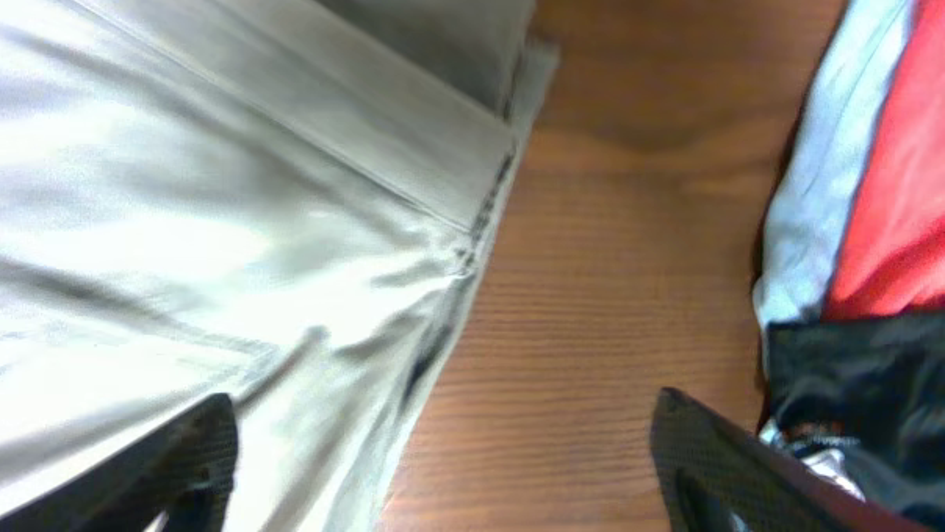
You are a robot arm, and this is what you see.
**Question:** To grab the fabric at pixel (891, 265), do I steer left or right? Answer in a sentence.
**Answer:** I'd say right.

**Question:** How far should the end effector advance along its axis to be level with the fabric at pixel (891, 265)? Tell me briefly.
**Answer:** 0.142 metres in the pointing direction.

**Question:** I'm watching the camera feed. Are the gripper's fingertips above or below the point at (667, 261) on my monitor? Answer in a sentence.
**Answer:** In the shot, the gripper's fingertips are below the point at (667, 261).

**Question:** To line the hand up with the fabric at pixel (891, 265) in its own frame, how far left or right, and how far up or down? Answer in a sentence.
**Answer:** It's 0.211 metres right and 0.034 metres down.

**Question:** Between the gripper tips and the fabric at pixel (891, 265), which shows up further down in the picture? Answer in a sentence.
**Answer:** The gripper tips are further down in the picture.

